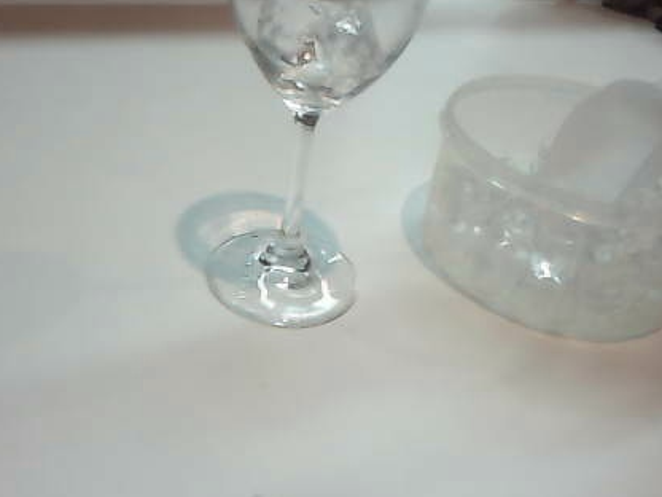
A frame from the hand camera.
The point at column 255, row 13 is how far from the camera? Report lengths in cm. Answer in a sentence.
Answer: The distance between the lens and the point at column 255, row 13 is 26cm.
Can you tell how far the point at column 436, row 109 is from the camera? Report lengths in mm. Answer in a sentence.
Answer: The distance from the camera to the point at column 436, row 109 is 545mm.
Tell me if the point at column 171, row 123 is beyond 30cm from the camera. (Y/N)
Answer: Y
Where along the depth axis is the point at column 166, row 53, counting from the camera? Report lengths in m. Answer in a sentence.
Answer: From where the picture was taken, the point at column 166, row 53 is about 0.56m away.
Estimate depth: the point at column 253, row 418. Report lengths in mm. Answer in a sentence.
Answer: The point at column 253, row 418 is at a depth of 280mm.
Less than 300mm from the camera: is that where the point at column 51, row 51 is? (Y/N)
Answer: N
